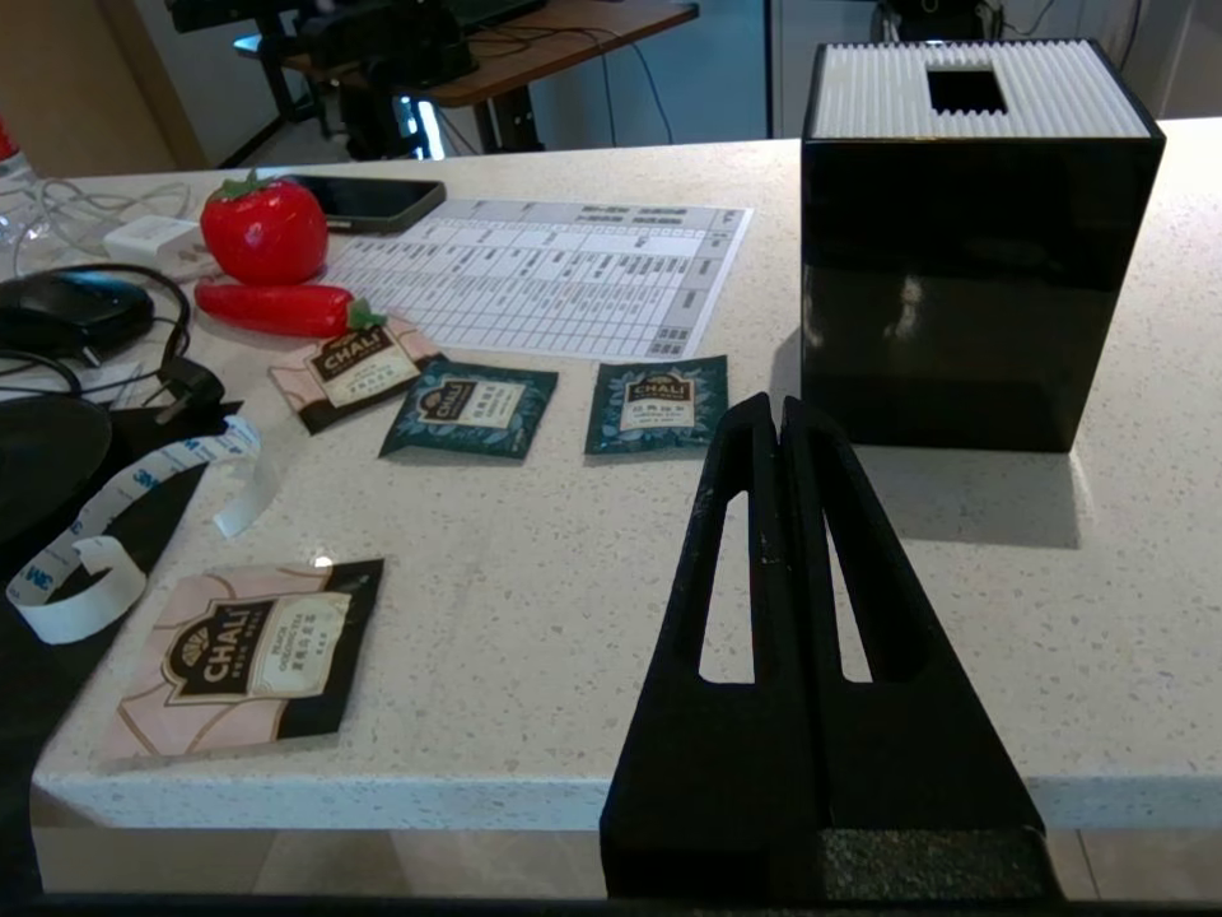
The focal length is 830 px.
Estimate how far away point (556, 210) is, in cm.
65.4
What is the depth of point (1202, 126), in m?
0.637
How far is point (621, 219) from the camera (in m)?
0.632
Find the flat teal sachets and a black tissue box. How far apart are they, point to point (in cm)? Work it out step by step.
Flat teal sachets: at (656, 404), depth ≈ 44.1 cm
Black tissue box: at (978, 242), depth ≈ 33.6 cm
Offset across the image ≈ 14.8 cm
Depth offset = 44.1 − 33.6 = 10.5 cm
Total distance = √(offset across the image² + depth offset²) = √(14.8² + 10.5²) = 18.1 cm
